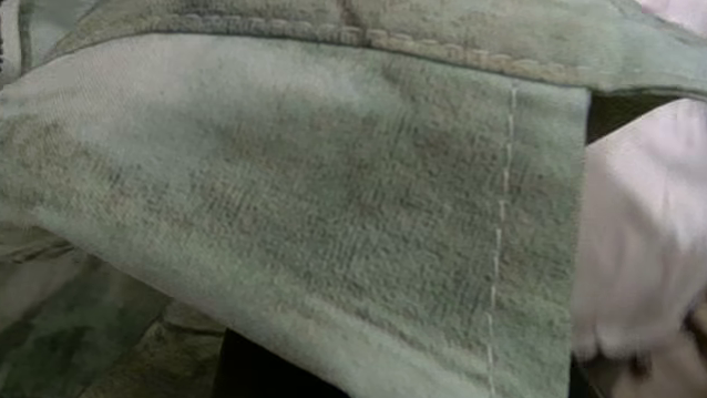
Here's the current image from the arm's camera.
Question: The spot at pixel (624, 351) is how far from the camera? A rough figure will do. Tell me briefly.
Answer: Somewhere near 117 centimetres.

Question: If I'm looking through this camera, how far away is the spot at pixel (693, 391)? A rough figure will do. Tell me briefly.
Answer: Approximately 173 centimetres.

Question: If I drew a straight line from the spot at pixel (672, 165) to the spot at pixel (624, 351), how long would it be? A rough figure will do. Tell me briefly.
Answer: roughly 30 centimetres

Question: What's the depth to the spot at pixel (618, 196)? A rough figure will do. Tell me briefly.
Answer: The spot at pixel (618, 196) sits about 103 centimetres away.

